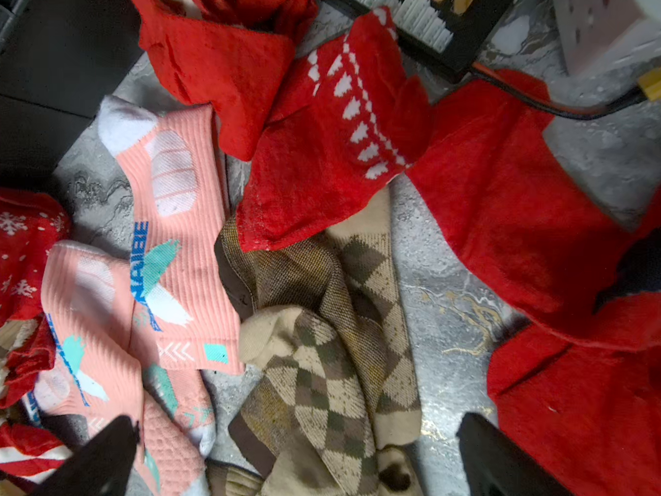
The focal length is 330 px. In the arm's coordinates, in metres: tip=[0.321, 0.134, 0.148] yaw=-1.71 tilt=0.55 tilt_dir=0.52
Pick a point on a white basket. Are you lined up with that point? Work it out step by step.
White basket: at (622, 19)
Going straight down, the gripper lands at: (371, 331)
Gap right in the image ≈ 0.095 m
Gap up in the image ≈ 0.126 m
Image right, in the arm's axes = (cos(yaw), sin(yaw)) = (cos(-1.71), sin(-1.71)) = (-0.139, -0.990)
Image up, in the arm's axes = (-sin(yaw), cos(yaw)) = (0.990, -0.139)
Move = gap right × image right + gap up × image up = 0.095 × (-0.139, -0.990) + 0.126 × (0.990, -0.139) = (0.112, -0.112) m
Goal = tip + move = (0.321, 0.134) + (0.112, -0.112) = (0.433, 0.022) m
Length of the move = √(0.112² + (-0.112)²) = 0.158 m
Lined up (within 0.02 m)? 0.158 ≥ 0.02, so no
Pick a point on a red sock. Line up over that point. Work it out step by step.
Red sock: at (347, 130)
Going straight down, the gripper lands at: (371, 331)
Gap right in the image ≈ -0.016 m
Gap up in the image ≈ 0.113 m
Image right, in the arm's axes = (cos(yaw), sin(yaw)) = (cos(-1.71), sin(-1.71)) = (-0.139, -0.990)
Image up, in the arm's axes = (-sin(yaw), cos(yaw)) = (0.990, -0.139)
Move = gap right × image right + gap up × image up = -0.016 × (-0.139, -0.990) + 0.113 × (0.990, -0.139) = (0.114, 0.000) m
Goal = tip + move = (0.321, 0.134) + (0.114, 0.000) = (0.435, 0.134) m
Length of the move = √(0.114² + 0.000²) = 0.114 m
Already lined up (within 0.02 m)? 0.114 ≥ 0.02, so no
